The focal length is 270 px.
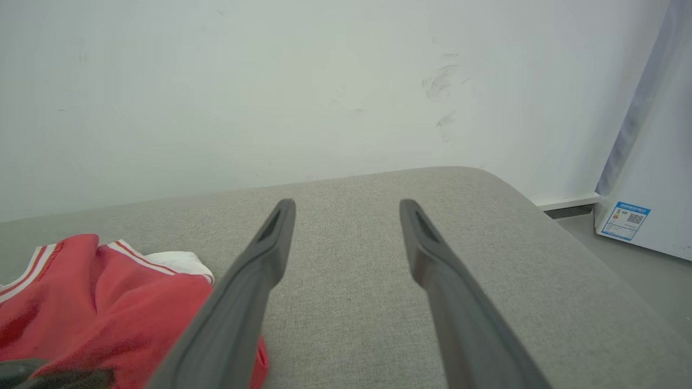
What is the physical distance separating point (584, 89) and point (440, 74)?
1.259 feet

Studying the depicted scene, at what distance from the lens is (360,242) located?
311 millimetres

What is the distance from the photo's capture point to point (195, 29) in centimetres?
49.2

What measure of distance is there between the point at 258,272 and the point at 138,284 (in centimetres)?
22.7

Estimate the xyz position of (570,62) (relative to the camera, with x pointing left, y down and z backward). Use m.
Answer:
(-0.525, -0.300, -0.590)

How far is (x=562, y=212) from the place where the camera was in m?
0.825

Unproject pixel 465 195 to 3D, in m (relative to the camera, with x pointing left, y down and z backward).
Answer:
(-0.180, 0.006, -0.395)

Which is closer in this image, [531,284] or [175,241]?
[531,284]

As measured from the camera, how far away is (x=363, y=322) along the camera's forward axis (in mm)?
229

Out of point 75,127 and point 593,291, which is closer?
point 593,291

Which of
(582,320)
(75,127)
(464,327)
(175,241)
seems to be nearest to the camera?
(464,327)

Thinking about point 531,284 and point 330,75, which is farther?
point 330,75

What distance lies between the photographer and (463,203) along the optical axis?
37.6 cm

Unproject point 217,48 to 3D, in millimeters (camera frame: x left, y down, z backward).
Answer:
(252, -283, -512)

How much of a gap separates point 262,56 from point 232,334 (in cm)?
57.5

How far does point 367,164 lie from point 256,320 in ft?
2.007

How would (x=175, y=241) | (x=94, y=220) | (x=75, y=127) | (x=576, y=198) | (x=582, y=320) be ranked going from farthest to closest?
(x=576, y=198) → (x=75, y=127) → (x=94, y=220) → (x=175, y=241) → (x=582, y=320)

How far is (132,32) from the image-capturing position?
1.583 feet

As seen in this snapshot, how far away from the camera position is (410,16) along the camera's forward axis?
1.696 feet

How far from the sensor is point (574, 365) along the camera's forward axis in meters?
0.190

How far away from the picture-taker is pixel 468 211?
359mm

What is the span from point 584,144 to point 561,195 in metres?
0.166

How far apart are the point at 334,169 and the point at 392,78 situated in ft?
0.824
